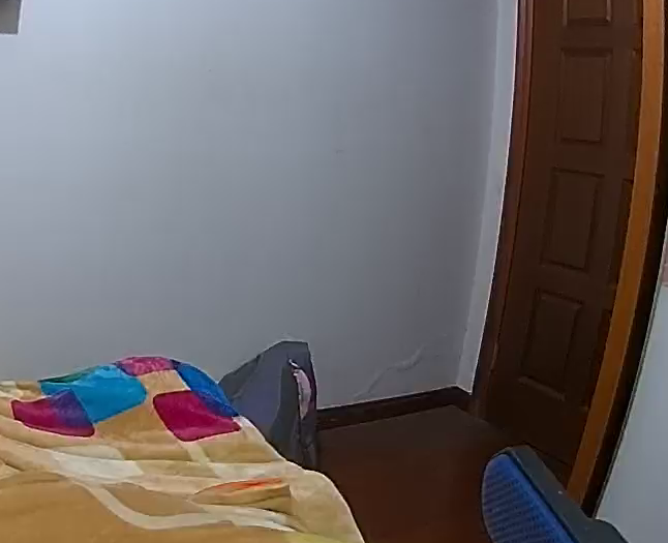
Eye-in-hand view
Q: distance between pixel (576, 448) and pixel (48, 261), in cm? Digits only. 176.8
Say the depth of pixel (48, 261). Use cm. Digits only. 151.5
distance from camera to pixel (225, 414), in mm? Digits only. 961
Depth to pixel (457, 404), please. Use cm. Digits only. 253.1
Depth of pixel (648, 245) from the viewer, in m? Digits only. 1.174
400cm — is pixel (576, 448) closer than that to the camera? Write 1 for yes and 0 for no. 1
